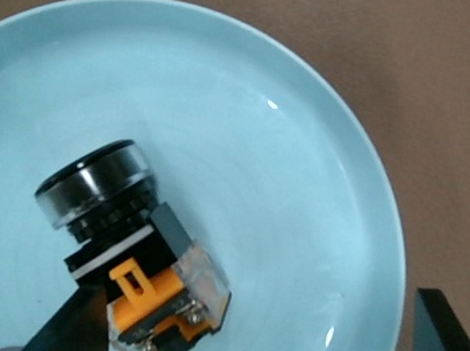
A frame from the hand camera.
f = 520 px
Work out how much the end effector should move sideways and vertically to point at the round blue plate @ x=303, y=141. Right by 1.4 centimeters / up by 5.2 centimeters
Work out how much the end effector should move sideways and vertically to point at the small black-and-orange plastic switch @ x=135, y=262. Left by 3.7 centimeters / up by 2.0 centimeters
I want to know how far the small black-and-orange plastic switch @ x=135, y=262 is from the camera. 15.5 centimeters
